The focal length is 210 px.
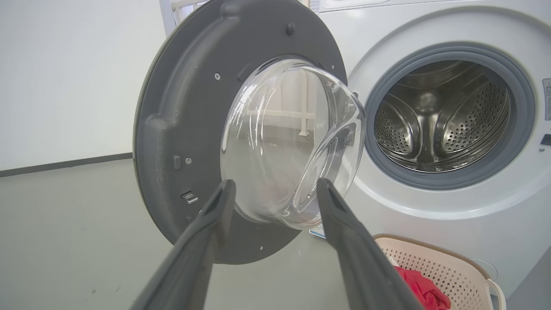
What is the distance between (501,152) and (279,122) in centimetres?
49.4

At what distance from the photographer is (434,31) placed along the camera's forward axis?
1.289 ft

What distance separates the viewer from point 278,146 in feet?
0.933

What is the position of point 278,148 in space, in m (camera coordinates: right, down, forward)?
(0.003, -0.002, 0.285)

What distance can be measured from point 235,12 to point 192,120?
132 millimetres

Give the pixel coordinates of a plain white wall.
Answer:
(64, 78)

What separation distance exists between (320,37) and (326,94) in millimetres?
98

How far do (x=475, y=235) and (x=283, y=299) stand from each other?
513 millimetres

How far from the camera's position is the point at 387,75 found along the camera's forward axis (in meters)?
0.462

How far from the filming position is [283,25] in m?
0.277

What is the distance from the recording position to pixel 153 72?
7.75 inches

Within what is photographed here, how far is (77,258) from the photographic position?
28.44 inches

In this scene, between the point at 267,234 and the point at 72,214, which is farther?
the point at 72,214

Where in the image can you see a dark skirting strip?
(64, 163)

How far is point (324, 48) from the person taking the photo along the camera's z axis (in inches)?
14.15

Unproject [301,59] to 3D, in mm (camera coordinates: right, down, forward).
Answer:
(38, -139, 316)

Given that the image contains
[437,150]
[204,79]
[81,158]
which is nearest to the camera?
[204,79]

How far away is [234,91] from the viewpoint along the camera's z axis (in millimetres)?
249

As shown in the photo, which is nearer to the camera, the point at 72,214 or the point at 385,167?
the point at 385,167
